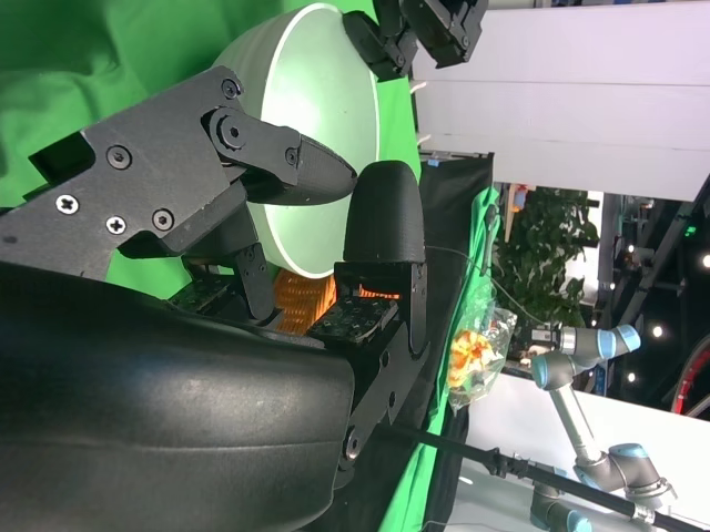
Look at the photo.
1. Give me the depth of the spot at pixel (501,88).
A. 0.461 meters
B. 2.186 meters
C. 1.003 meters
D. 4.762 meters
B
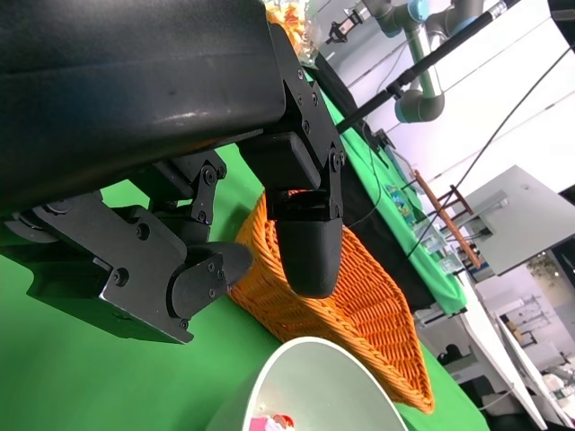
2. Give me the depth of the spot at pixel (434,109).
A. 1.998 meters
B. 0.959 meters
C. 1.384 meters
C
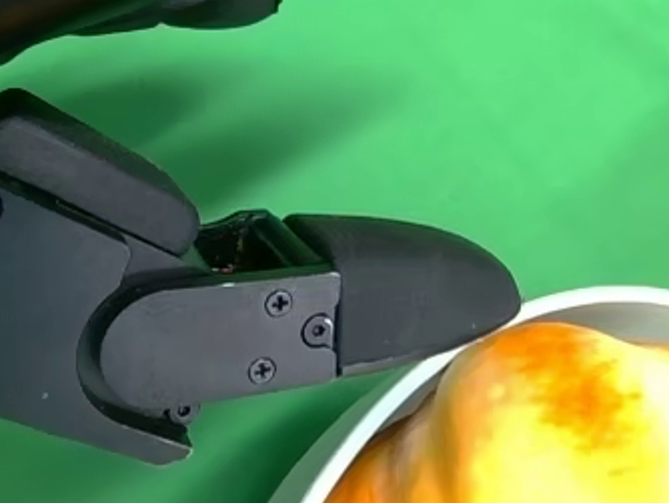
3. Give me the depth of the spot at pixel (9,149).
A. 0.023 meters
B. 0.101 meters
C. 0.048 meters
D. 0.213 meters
B
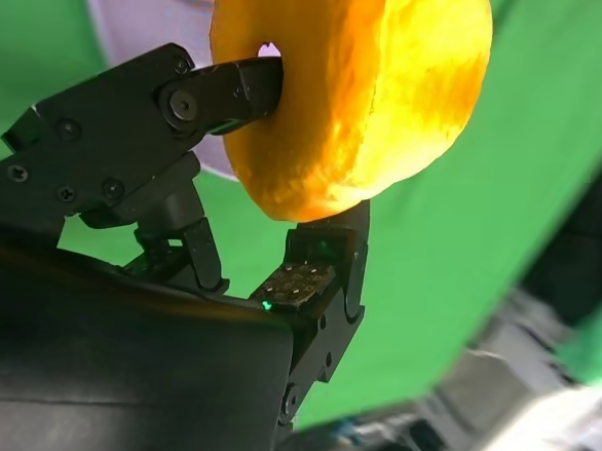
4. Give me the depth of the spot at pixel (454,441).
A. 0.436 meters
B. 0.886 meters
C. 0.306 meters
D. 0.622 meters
B
